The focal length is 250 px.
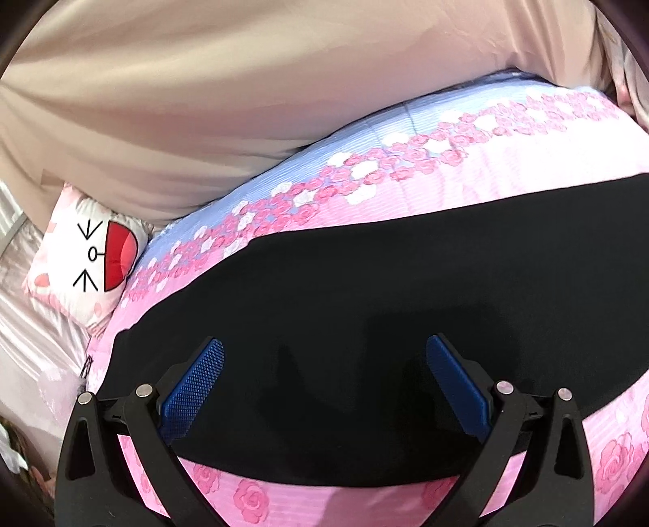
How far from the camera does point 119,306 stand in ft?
1.54

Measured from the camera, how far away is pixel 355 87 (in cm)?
29.3

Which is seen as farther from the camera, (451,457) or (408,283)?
(408,283)

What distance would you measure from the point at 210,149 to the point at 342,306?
0.37 metres

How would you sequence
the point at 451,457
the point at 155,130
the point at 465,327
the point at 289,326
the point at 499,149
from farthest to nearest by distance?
the point at 155,130
the point at 499,149
the point at 289,326
the point at 465,327
the point at 451,457

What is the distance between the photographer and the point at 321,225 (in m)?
0.28

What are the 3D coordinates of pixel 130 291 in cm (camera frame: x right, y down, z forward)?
(-47.9, 6.9, 48.2)

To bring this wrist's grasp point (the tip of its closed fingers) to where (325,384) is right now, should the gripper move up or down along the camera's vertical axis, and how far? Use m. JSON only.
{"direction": "down", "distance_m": 0.043}

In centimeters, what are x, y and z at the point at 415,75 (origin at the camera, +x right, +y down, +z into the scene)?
(13.8, -28.1, 27.5)

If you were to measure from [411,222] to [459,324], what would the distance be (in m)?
0.10

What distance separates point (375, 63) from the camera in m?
0.25

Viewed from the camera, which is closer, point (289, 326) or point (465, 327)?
point (465, 327)

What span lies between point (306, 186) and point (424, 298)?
255 mm

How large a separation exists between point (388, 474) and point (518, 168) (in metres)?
0.29

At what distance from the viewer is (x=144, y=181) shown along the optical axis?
41.4cm

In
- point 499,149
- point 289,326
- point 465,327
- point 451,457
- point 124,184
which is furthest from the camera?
point 124,184

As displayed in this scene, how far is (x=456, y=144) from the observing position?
0.25 meters

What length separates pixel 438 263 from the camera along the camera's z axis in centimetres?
16.4

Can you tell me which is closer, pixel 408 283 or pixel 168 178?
pixel 408 283

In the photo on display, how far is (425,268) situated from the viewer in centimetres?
16.7

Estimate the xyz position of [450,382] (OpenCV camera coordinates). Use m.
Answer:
(0.051, 0.047, 0.082)

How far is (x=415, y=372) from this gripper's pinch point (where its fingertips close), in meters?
0.06

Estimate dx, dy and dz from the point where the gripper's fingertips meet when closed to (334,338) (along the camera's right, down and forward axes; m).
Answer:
(0.008, 0.016, 0.035)

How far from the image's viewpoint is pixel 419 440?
0.330 ft

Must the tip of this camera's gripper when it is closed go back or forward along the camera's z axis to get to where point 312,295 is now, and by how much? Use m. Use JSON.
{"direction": "forward", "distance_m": 0.065}

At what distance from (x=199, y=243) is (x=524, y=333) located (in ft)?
1.53

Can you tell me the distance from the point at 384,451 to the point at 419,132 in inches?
14.51
